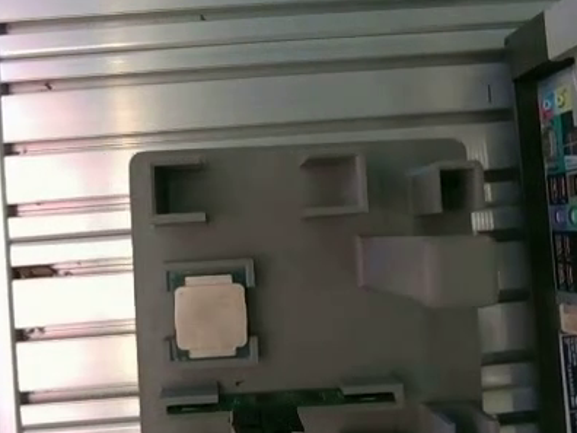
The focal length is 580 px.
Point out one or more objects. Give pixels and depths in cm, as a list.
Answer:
- cpu (209, 318): 34.6 cm

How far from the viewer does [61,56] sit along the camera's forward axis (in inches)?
14.16

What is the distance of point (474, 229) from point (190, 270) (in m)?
0.187

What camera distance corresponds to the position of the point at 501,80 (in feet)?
1.302

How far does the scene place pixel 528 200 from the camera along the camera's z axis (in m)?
0.379

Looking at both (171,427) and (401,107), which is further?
(401,107)

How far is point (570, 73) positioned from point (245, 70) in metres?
0.192

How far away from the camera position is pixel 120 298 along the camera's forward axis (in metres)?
0.359

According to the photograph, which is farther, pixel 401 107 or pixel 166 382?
pixel 401 107

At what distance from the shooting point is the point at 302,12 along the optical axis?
38.1 centimetres

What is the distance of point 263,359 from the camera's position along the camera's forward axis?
365 millimetres

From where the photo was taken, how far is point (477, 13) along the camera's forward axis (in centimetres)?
39.6

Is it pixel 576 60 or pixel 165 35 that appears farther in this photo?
pixel 165 35

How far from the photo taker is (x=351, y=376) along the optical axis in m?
0.372

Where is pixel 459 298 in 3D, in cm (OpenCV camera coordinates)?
(6.7, 3.2, 23.8)

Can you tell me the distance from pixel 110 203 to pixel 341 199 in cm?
14.7

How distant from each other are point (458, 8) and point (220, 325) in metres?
0.260

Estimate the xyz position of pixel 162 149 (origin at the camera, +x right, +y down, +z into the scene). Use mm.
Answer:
(-81, -43, 366)
